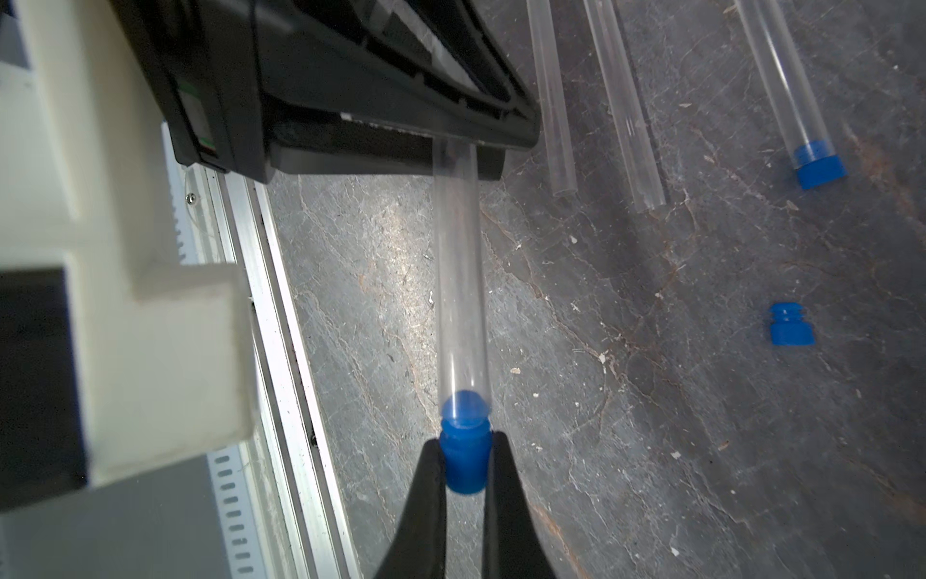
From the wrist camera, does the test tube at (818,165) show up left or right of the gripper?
right
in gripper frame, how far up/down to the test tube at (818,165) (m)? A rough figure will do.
0.06 m up
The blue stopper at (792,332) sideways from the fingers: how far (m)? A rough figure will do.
0.17 m to the right
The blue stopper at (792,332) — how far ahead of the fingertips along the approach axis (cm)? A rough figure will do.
8 cm
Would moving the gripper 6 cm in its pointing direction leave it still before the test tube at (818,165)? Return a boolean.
true
